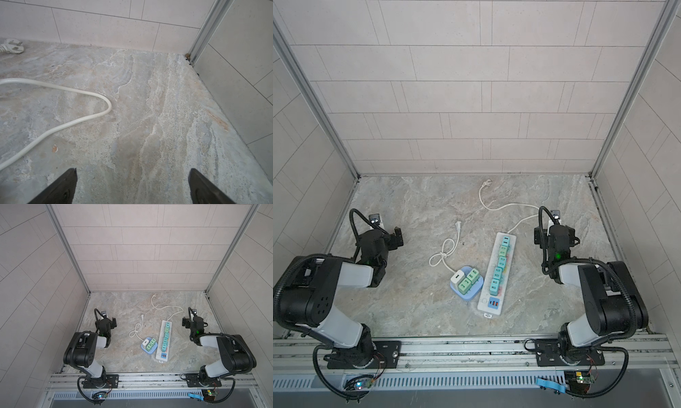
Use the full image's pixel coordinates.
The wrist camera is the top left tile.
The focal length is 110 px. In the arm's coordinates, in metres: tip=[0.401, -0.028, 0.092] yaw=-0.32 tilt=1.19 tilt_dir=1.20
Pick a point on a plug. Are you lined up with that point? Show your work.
Plug: pixel (13, 46)
Where the gripper would land, going straight down: (123, 190)
Error right in the image ≈ -0.305 m
Error up in the image ≈ 0.284 m
Image right, in the arm's axes = (cos(yaw), sin(yaw)) = (cos(-0.32), sin(-0.32)) = (0.949, -0.315)
Image up, in the arm's axes = (-sin(yaw), cos(yaw)) = (0.315, 0.949)
Move = error right · image right + error up · image up = -0.305 · (0.949, -0.315) + 0.284 · (0.315, 0.949) = (-0.200, 0.366) m
Goal = tip + move = (0.401, -0.028) + (-0.200, 0.366) = (0.201, 0.338) m
Length of the move = √((-0.200)² + 0.366²) = 0.417 m
Lined up (within 0.02 m)? 0.417 ≥ 0.02, so no
